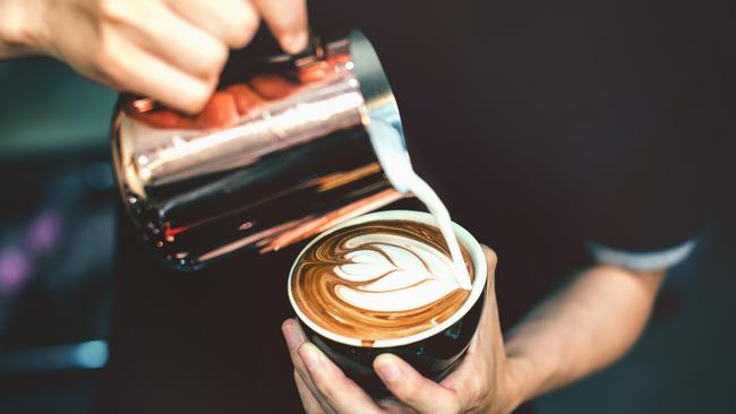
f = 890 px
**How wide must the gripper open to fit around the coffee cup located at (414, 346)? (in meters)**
0.079 meters, roughly.

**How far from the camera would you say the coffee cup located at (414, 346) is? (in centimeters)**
Its depth is about 38.0 centimeters.

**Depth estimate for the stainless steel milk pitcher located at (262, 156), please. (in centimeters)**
Roughly 34.1 centimeters.

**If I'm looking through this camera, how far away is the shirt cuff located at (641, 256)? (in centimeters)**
I'd say 56.9 centimeters.

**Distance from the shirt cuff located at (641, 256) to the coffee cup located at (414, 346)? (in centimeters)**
24.5 centimeters

